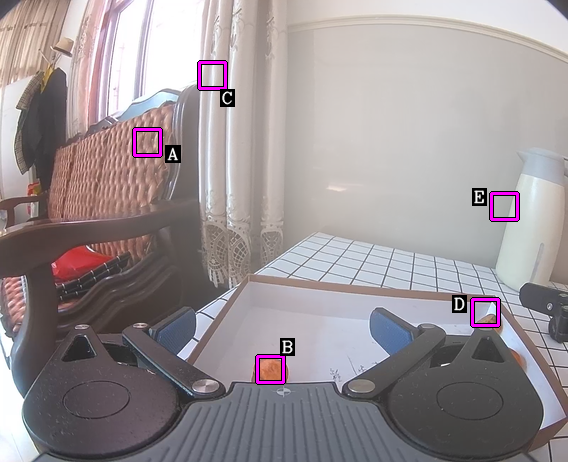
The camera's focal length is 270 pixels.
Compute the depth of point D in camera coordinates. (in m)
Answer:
0.265 m
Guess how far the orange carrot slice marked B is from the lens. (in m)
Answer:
0.196 m
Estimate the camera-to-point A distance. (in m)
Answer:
0.677 m
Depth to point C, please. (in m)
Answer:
0.513 m
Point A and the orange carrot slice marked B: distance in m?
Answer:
0.745 m
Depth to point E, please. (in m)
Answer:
0.426 m
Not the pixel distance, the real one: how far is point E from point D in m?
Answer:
0.319 m
